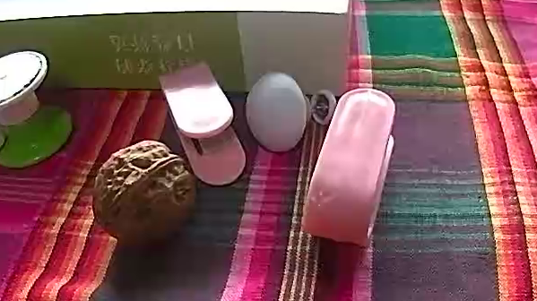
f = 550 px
| estimated width of the walnut near 146,191 | 30mm. |
| the pink case near 350,164 span across | 19mm. |
| camera range to the pink case near 350,164 | 146mm. |
